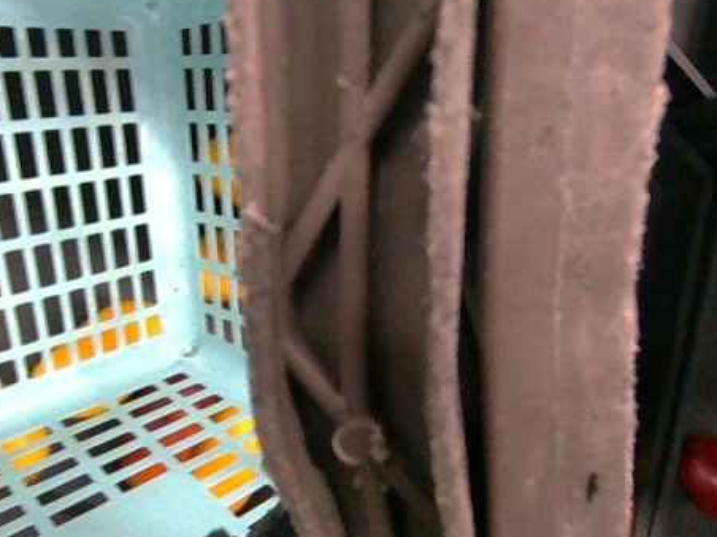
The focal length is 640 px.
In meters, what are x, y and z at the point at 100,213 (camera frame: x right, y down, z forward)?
(-0.130, -0.028, 0.316)

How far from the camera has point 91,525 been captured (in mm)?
259

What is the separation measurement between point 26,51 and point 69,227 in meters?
0.088

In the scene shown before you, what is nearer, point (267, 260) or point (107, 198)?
point (267, 260)

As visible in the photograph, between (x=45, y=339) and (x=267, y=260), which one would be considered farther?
(x=45, y=339)

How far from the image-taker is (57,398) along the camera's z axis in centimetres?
32.7

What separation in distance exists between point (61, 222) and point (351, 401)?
0.970ft

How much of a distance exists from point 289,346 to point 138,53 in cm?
28.6

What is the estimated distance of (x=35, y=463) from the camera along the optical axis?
29.1 cm

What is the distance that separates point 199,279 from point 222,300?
0.018 meters

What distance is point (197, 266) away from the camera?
0.361 meters

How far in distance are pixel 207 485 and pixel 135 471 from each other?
0.116ft

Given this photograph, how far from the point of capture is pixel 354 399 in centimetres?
7.9

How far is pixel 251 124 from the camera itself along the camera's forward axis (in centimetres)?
7.4

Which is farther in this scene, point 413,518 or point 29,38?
point 29,38

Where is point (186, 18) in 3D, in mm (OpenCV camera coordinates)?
(-84, -122, 310)

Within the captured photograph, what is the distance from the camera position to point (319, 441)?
0.263 feet

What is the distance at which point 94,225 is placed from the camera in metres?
0.315

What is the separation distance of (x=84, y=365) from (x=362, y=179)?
11.97 inches

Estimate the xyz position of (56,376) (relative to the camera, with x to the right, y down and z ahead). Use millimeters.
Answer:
(-159, 57, 326)

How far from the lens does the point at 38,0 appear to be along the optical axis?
0.282m
